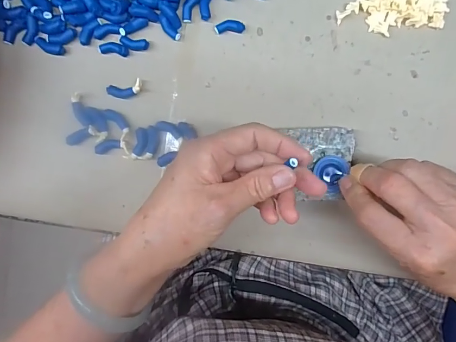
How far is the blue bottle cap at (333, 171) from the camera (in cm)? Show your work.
Edges: (345, 159), (328, 191)
True span ≈ 3.0 cm
Span in the image = √((345 − 328)² + (191 − 159)²) = 36 px
Focal length ≈ 360 px
Depth = focal length × true span ÷ span in the image = 360 × 3.0 ÷ 36 = 30.0 cm
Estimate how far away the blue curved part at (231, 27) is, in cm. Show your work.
Edges: (214, 27), (245, 26)
True span ≈ 2.6 cm
Span in the image = √((245 − 214)² + (27 − 26)²) = 31 px
Depth = focal length × true span ÷ span in the image = 360 × 2.6 ÷ 31 = 30.2 cm
